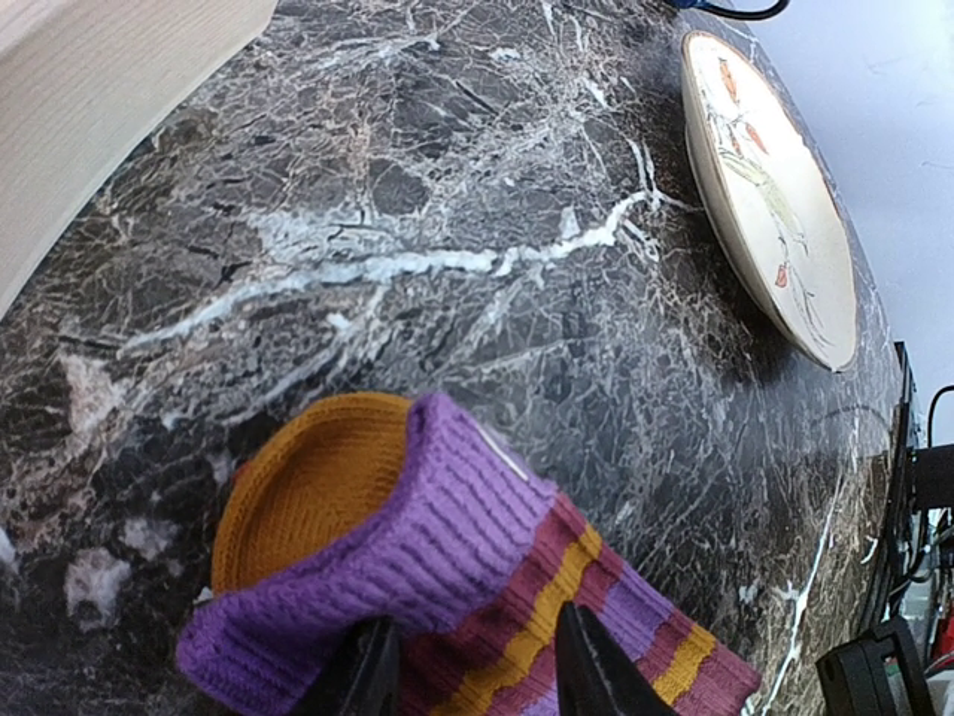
<question>Is my end effector aligned on the fabric located at [474, 552] inside 4 centimetres? (yes/no)</question>
<answer>Yes.</answer>
